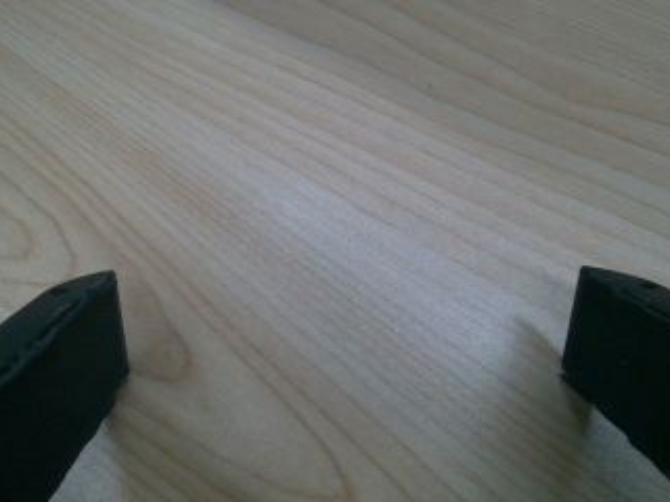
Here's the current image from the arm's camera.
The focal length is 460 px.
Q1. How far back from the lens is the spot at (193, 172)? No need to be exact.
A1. 119 mm

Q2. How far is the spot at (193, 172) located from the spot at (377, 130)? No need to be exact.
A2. 52 mm

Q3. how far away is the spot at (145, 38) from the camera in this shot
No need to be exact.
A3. 140 mm

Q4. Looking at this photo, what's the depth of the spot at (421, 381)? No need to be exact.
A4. 99 mm

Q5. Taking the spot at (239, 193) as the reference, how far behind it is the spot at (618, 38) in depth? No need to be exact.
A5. 35 mm

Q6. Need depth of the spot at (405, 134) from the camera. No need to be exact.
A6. 129 mm

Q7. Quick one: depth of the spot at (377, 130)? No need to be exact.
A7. 129 mm

